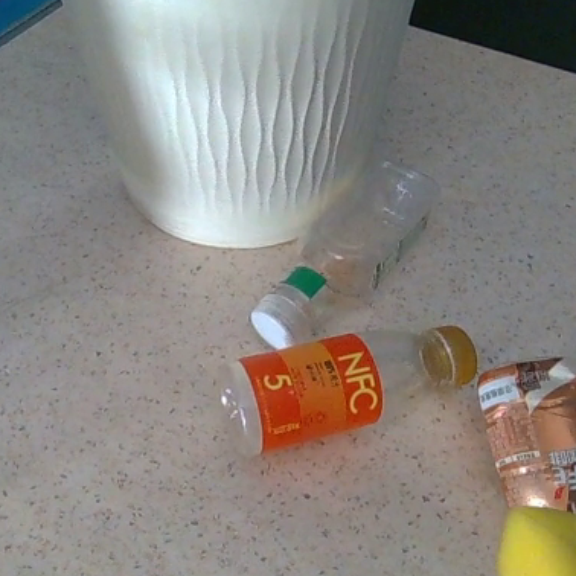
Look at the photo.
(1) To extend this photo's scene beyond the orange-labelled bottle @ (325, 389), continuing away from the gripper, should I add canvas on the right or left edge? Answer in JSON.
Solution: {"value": "right"}
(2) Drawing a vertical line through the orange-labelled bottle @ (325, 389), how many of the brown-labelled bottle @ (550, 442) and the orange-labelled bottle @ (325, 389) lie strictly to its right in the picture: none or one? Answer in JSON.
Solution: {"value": "one"}
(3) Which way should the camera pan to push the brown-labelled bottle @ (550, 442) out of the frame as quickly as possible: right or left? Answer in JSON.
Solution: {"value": "left"}
